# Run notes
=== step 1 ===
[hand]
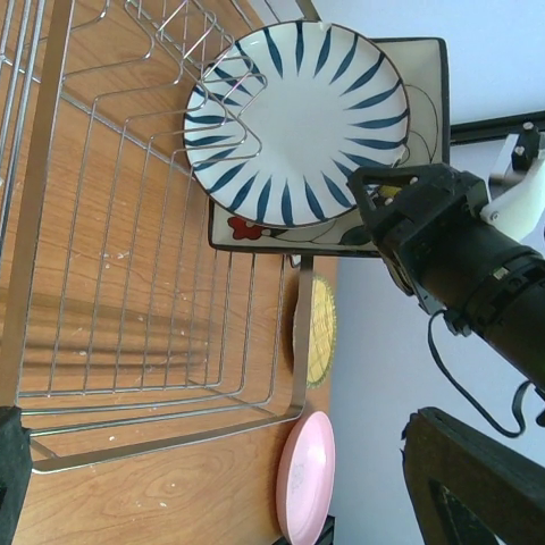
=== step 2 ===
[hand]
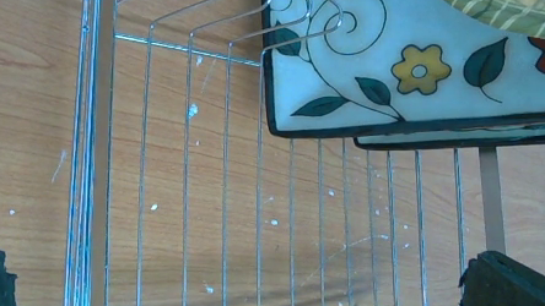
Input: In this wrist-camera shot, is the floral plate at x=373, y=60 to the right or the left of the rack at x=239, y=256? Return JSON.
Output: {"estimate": "right"}
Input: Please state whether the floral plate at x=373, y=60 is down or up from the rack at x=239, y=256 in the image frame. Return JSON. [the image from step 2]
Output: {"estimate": "up"}
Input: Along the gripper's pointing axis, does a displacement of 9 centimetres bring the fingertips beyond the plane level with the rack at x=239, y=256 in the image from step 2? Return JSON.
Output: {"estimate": false}
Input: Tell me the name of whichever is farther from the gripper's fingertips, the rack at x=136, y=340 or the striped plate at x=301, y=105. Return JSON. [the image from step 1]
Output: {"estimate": "striped plate"}
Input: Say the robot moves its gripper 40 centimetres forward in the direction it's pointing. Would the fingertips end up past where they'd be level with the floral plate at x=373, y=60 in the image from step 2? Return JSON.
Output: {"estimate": true}
